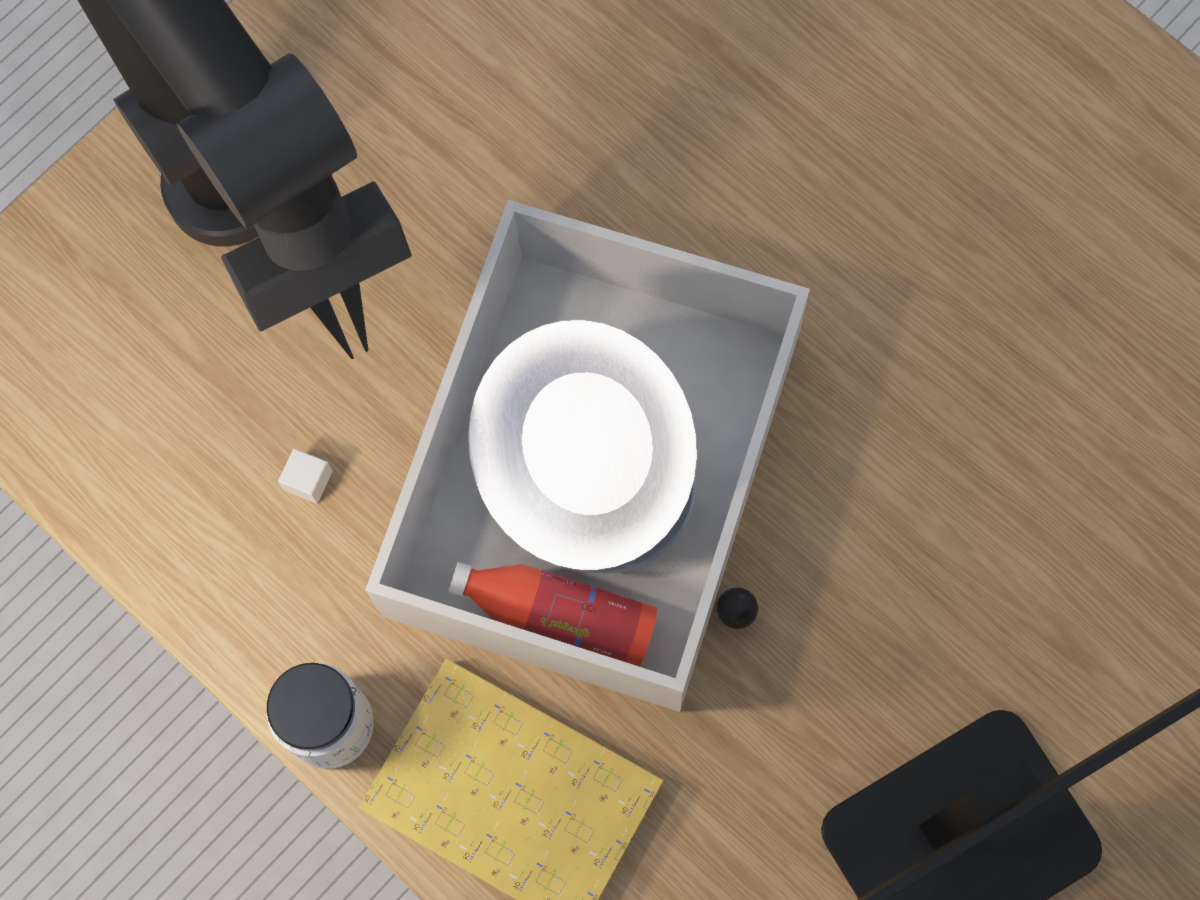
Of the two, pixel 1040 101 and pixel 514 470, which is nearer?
pixel 514 470

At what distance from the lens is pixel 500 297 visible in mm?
1918

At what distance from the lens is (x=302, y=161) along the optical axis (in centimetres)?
148.0

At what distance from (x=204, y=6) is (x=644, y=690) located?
0.725m

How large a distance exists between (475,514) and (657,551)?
0.188 meters

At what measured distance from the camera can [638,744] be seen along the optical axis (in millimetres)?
1829

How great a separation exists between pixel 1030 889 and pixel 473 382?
712 mm

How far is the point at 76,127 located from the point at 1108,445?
5.790 feet

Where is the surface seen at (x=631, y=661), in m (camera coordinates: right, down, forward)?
(0.029, 0.196, 1.799)

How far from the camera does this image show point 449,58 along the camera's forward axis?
203.2cm

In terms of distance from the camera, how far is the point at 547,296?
1953mm

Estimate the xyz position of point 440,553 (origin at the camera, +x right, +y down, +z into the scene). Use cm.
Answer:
(-15.4, 10.0, 188.1)

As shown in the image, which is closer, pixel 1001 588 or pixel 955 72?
pixel 1001 588

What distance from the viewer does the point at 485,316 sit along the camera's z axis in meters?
1.870

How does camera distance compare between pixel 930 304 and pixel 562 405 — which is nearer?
pixel 562 405

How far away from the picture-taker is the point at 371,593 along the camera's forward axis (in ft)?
5.766

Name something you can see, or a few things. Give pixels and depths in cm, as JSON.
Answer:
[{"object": "bottle", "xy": [560, 609], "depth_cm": 178.5}, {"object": "block", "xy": [305, 476], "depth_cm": 187.1}]

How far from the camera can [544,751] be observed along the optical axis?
1.803 m
